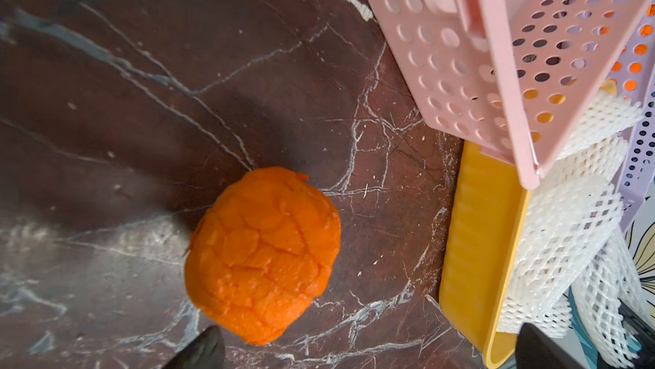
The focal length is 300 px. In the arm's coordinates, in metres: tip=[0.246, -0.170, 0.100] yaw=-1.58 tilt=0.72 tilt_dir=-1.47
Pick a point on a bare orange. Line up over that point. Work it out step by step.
Bare orange: pixel (263, 254)
Going straight down, the gripper lands at: (323, 287)
Offset right in the picture: about -0.017 m
Offset up in the picture: about 0.019 m
Picture right, in the arm's axes = (cos(yaw), sin(yaw)) = (cos(-1.58), sin(-1.58)) = (-0.009, -1.000)
Picture up, in the arm's axes = (-sin(yaw), cos(yaw)) = (1.000, -0.009)
Move = offset right * picture right + offset up * picture up = -0.017 * (-0.009, -1.000) + 0.019 * (1.000, -0.009) = (0.019, 0.017) m
Target = tip + move = (0.246, -0.170) + (0.019, 0.017) = (0.265, -0.153) m
Distance to move = sqrt(0.019^2 + 0.017^2) = 0.025 m
Already lined up (within 0.02 m)? 0.025 >= 0.02, so no
